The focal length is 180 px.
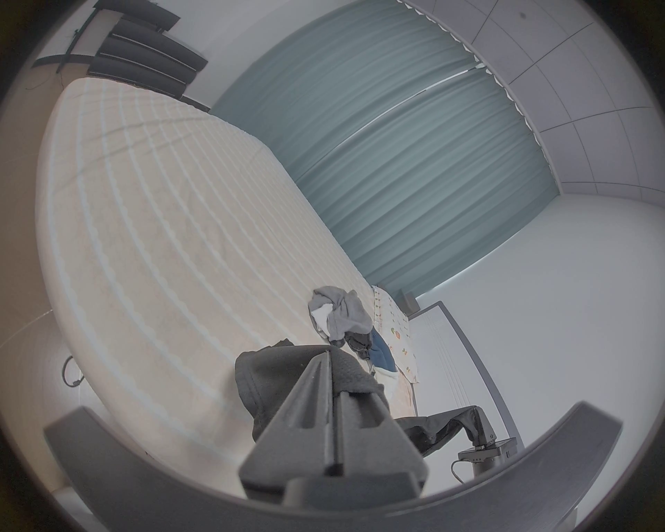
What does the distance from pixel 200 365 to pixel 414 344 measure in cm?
134.2

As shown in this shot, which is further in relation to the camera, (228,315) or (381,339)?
(381,339)

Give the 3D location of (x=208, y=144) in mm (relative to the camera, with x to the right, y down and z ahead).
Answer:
(-512, -500, 564)

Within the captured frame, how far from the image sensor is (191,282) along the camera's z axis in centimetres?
29.3

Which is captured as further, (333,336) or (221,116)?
(221,116)

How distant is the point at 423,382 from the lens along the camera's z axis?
87.8cm

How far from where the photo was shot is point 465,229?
1.477 meters

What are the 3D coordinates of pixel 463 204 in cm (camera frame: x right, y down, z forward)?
(123.9, -57.3, 141.2)

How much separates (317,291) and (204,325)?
424 mm

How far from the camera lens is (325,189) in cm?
163.7

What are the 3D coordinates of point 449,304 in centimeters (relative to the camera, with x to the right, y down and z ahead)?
(99.3, 33.2, 132.9)

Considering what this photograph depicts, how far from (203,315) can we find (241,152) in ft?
2.975

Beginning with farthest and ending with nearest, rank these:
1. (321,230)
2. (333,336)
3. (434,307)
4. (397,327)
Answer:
(434,307) → (321,230) → (397,327) → (333,336)

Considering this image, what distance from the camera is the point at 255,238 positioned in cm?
54.6

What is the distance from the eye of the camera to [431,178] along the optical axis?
140.9cm

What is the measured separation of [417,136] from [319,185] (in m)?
1.031

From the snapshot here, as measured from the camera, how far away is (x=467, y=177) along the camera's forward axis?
1.323 metres

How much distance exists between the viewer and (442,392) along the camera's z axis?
0.739m

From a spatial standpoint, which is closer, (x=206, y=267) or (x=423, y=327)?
(x=206, y=267)

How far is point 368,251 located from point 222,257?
4.868ft

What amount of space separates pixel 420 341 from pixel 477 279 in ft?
2.597

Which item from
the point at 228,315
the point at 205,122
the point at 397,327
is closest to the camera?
the point at 228,315

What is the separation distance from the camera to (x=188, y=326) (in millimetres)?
248
